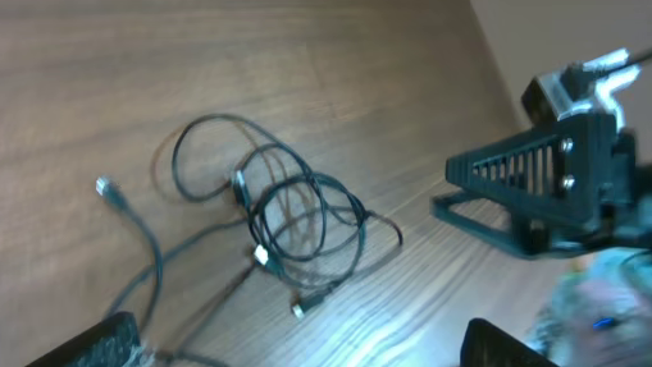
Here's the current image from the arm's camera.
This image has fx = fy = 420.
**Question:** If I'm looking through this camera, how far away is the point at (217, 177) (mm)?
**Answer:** approximately 363 mm

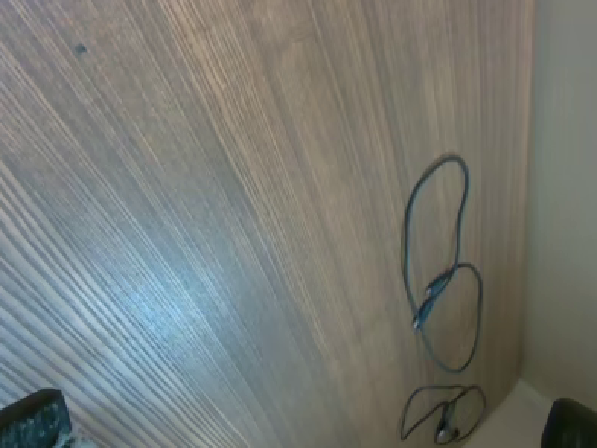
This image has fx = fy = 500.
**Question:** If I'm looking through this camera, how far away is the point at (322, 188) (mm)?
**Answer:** approximately 434 mm

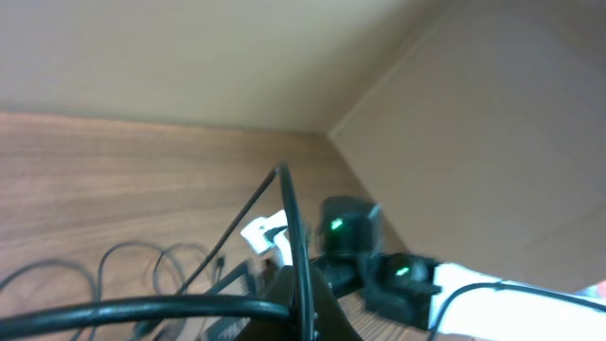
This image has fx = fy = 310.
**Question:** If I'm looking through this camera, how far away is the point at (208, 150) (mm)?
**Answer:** approximately 717 mm

